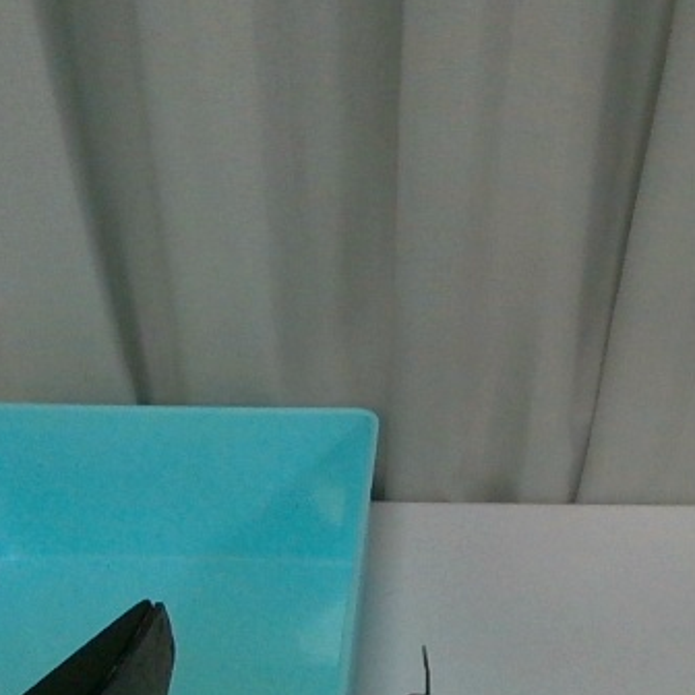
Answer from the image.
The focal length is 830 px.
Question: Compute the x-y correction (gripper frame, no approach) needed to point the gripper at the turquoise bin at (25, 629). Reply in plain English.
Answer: Move the gripper 22.0 centimeters to the left and 24.4 centimeters down.

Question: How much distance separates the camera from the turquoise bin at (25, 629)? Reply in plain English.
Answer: Around 44.3 centimeters.

